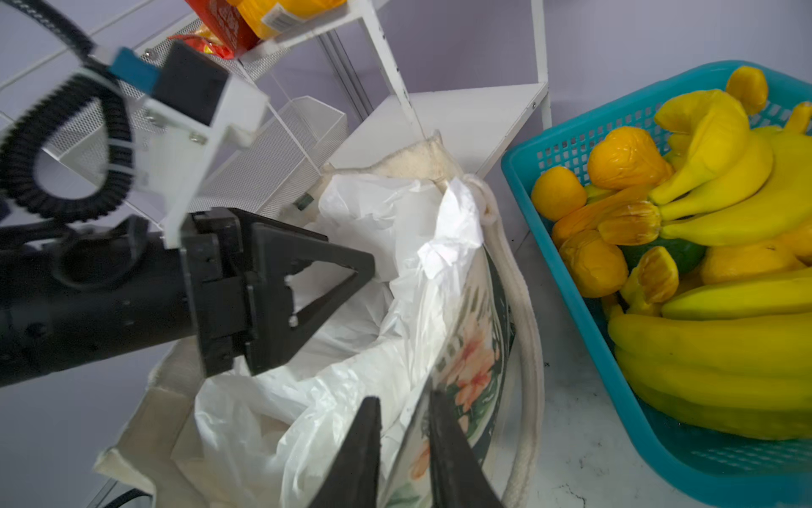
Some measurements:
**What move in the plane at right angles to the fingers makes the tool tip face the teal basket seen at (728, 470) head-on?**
Right 19.1 cm, then down 9.5 cm

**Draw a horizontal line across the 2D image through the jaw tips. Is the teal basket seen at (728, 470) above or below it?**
Below

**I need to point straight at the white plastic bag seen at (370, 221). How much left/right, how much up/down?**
Left 2.0 cm, then up 0.8 cm

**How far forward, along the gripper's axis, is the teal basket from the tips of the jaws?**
2.9 cm

